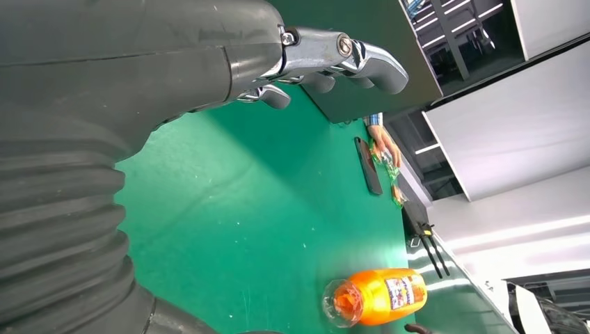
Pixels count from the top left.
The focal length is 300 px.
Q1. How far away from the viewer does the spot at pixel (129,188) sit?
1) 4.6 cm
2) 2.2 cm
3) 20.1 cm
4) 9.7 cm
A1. 3)

